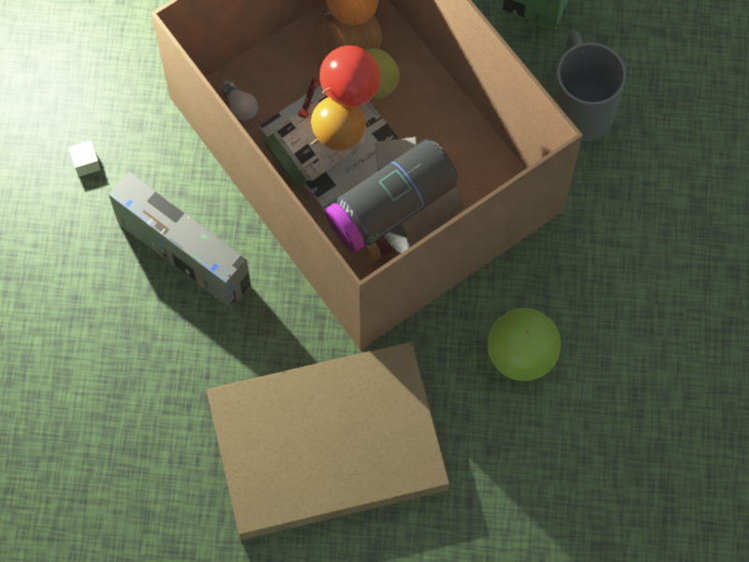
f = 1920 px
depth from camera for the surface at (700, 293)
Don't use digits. Seven feet
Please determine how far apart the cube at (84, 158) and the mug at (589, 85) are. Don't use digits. Two feet
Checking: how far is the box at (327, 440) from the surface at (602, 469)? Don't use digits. One foot
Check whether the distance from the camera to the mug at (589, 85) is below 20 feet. Yes
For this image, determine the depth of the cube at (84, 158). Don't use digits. Eight feet
